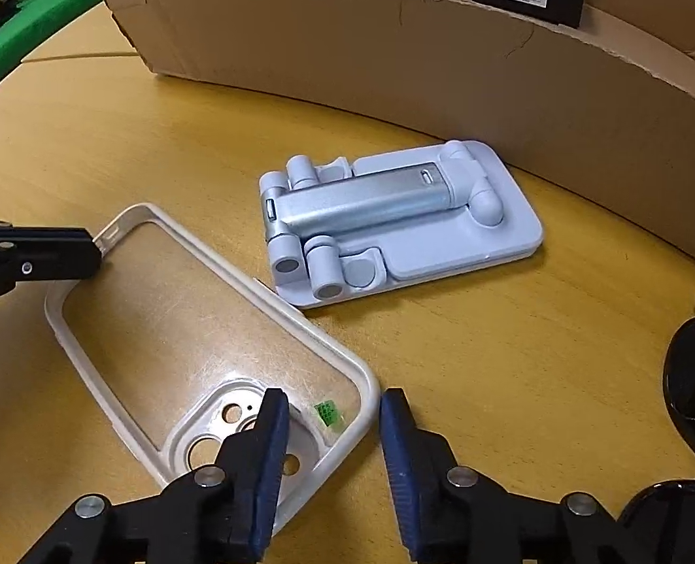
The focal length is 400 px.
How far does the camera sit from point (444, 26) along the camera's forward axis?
126 mm

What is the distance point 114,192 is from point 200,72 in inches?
3.91

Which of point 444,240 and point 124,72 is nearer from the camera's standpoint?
point 444,240

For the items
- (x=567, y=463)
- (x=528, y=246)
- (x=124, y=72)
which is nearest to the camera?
(x=567, y=463)

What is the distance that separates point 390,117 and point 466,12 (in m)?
0.079

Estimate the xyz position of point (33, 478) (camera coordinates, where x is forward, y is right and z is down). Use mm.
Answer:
(114, -129, 80)

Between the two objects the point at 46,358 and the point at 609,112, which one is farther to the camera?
the point at 46,358

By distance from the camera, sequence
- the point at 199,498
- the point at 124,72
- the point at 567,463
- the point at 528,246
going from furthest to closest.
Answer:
the point at 124,72
the point at 528,246
the point at 567,463
the point at 199,498

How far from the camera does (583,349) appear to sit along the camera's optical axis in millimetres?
130

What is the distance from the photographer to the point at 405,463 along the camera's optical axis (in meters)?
0.085

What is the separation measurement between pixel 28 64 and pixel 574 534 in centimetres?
68.8

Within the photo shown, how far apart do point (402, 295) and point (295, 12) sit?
132 mm

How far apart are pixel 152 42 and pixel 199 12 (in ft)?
0.230

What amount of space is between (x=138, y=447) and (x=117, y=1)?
261 millimetres

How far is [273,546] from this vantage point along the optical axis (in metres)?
0.104

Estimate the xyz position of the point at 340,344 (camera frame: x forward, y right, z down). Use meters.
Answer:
(0.134, -0.002, 0.021)

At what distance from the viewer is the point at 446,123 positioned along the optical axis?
174 millimetres

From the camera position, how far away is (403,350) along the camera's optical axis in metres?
0.136

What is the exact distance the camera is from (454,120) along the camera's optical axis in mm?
171

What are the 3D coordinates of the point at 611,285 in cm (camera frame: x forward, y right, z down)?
(14.3, 11.1, 0.0)

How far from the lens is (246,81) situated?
0.216 m

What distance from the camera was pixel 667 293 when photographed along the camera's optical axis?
138 mm

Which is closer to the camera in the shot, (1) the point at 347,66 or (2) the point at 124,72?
(1) the point at 347,66
